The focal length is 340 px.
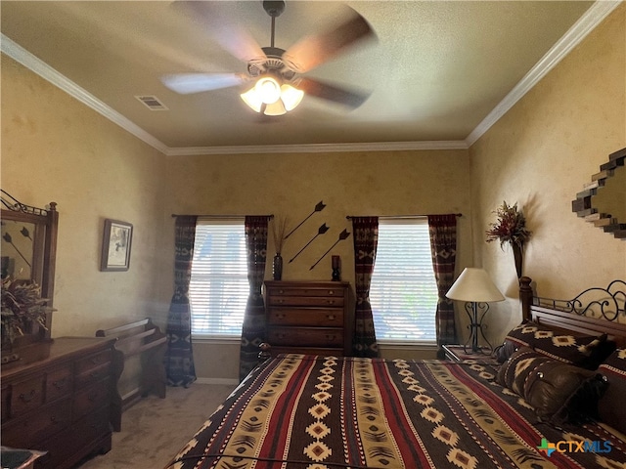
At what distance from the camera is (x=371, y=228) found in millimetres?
4172

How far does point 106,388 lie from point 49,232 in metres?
1.31

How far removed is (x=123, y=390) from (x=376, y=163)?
12.5 feet

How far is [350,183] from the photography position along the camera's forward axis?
14.2 ft

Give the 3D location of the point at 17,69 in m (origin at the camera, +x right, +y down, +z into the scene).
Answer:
(-2.11, -1.18, 2.46)

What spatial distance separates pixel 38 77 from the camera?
2.63 meters

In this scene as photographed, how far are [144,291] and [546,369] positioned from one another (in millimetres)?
3978

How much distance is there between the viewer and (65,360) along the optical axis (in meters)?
2.32

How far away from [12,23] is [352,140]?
10.2 feet

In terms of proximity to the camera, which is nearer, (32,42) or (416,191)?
(32,42)

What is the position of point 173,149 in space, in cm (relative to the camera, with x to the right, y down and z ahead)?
(-183, -113, 453)

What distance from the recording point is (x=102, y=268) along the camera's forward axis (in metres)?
3.34

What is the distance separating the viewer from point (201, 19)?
2.08m

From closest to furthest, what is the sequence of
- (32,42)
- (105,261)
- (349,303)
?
1. (32,42)
2. (105,261)
3. (349,303)

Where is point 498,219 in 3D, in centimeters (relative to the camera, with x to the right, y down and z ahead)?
(172, -14, 320)

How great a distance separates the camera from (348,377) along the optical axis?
7.40 ft

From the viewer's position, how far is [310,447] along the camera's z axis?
4.46 feet

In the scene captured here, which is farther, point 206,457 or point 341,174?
point 341,174

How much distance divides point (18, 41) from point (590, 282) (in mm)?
4068

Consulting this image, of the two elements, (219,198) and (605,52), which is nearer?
(605,52)

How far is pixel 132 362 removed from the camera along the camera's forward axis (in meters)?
3.78

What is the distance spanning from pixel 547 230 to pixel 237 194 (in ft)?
11.0

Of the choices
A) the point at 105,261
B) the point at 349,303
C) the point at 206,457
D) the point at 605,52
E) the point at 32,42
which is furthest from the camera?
the point at 349,303
